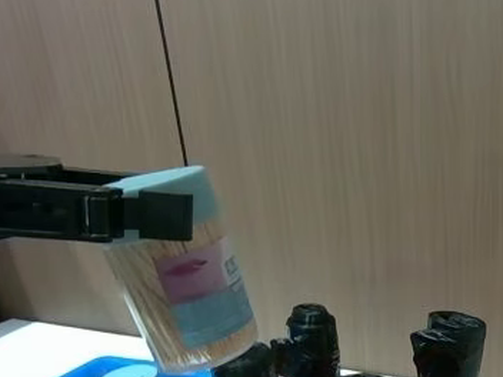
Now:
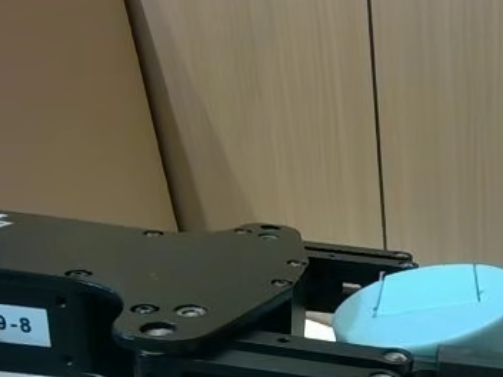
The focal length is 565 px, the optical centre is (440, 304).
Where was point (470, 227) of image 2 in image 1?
[277, 229]
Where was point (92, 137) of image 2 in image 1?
out of view
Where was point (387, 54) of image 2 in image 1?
[187, 83]
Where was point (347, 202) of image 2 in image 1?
hidden
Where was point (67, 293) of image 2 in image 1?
out of view
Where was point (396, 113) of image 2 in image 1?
[200, 134]
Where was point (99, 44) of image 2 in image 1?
out of view
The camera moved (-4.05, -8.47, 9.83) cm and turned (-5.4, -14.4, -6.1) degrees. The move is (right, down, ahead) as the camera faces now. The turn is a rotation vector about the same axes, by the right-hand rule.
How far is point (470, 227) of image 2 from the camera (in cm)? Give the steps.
In image 1: (277, 229)
Lens distortion: small
Without the rotation = (277, 229) rotated by (5.4, 14.4, 6.1) degrees = (433, 168)
Shift in y = 168 − 227 = -59 px
Pixels from centre = 168 − 304 = -136 px
Depth = (focal length × move down − pixels from centre × move ahead) / shift = (565 × (-8.47) − (-136) × 9.83) / (-59) = (-4785.55 − (-1336.88)) / (-59) = -3448.67 / (-59) = 58.5 cm
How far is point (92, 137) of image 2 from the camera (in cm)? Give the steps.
In image 1: out of view, so can't triangulate
Depth ≈ 73.7 cm
